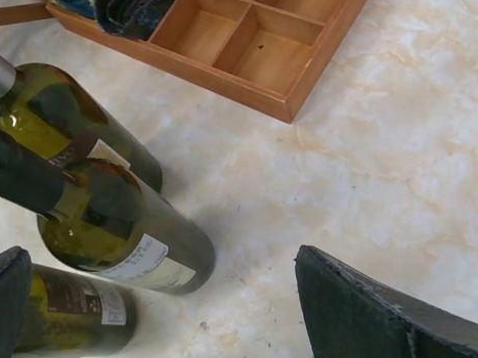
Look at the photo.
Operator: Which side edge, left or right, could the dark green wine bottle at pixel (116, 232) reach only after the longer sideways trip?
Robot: Right.
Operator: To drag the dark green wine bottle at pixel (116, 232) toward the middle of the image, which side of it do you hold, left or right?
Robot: Right.
